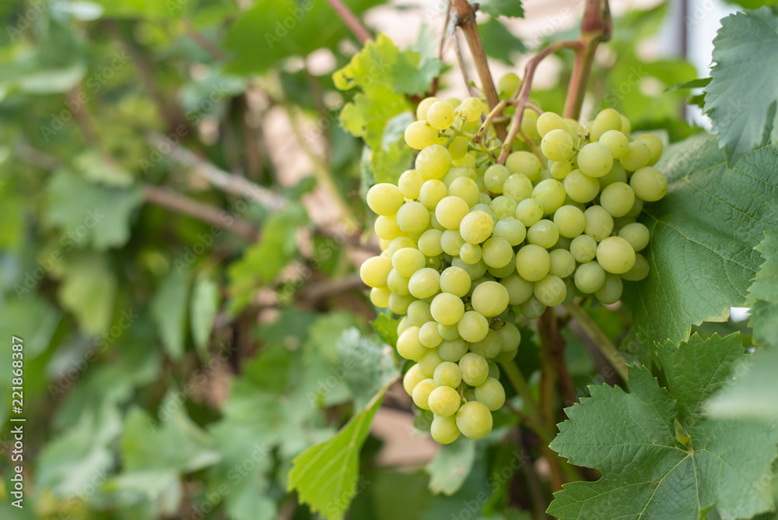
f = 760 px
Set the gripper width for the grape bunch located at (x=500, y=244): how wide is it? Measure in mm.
112
